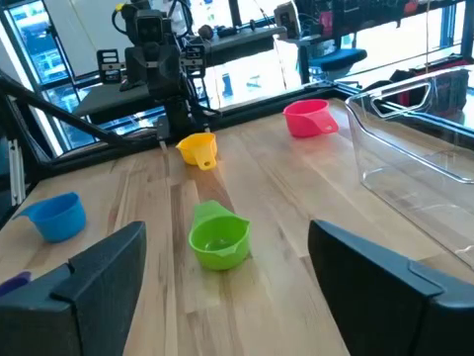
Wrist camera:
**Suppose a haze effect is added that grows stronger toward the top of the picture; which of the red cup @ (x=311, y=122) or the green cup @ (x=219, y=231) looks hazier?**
the red cup

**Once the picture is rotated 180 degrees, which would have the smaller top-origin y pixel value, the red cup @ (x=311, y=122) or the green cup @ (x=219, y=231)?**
the green cup

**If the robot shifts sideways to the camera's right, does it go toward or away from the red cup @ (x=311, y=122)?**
toward

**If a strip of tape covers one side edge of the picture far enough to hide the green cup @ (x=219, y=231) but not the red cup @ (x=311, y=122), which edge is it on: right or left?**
left

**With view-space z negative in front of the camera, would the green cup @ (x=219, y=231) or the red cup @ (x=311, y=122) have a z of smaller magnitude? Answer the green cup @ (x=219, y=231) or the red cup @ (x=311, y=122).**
the green cup

